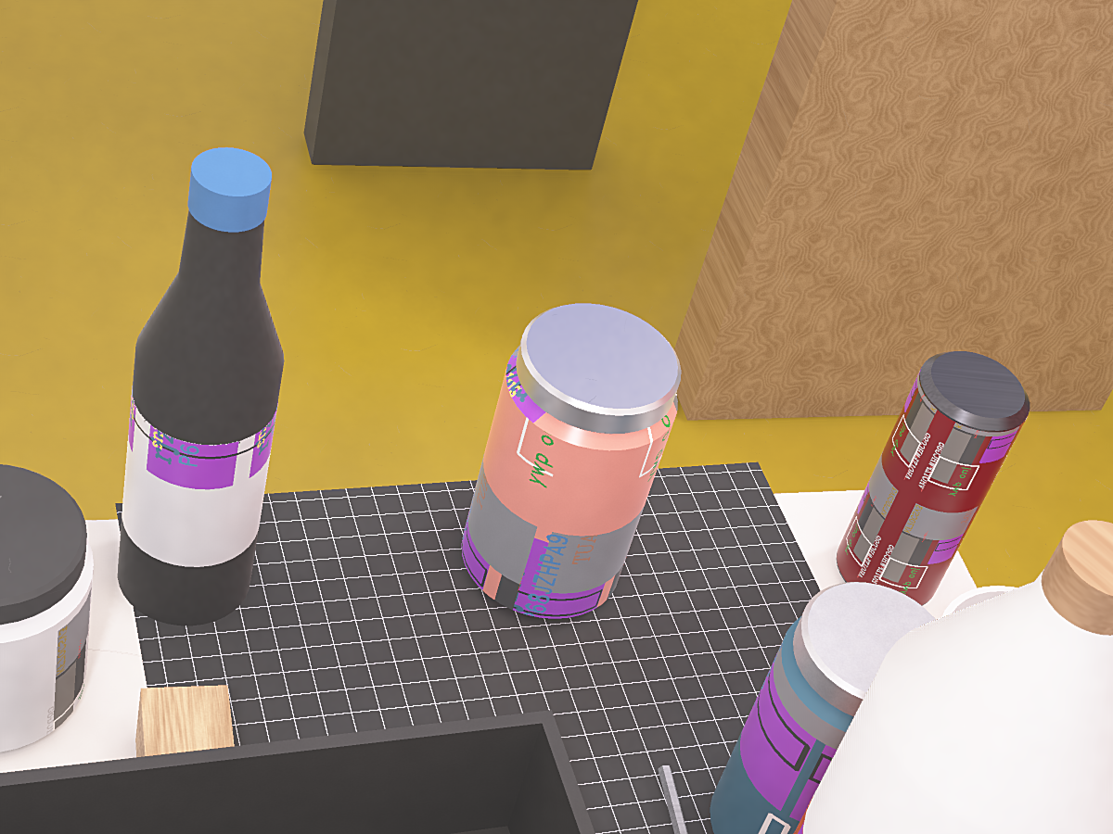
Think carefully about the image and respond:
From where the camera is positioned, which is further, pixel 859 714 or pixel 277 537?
pixel 277 537

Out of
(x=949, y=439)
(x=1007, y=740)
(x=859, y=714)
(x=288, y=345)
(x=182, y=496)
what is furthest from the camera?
(x=288, y=345)

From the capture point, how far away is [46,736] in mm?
794

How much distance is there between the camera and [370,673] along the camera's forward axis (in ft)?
2.80

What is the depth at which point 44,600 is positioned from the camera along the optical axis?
73.1 cm

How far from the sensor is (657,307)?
248.0 centimetres

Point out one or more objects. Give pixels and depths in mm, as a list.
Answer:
- jar [570, 460]: 820 mm

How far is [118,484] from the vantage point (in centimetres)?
206.3

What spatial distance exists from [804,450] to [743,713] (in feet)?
4.84

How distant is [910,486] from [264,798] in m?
0.34

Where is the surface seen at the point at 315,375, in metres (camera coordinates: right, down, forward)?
(-0.284, -0.049, 2.251)

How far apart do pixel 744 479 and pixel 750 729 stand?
0.766 feet

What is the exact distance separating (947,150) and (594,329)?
4.469ft

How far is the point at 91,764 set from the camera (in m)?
0.70

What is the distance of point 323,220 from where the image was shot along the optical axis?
246.5cm

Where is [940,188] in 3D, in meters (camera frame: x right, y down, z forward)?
(0.434, -0.258, 2.152)

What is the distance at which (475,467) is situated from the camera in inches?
86.47

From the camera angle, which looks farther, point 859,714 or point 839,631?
point 839,631
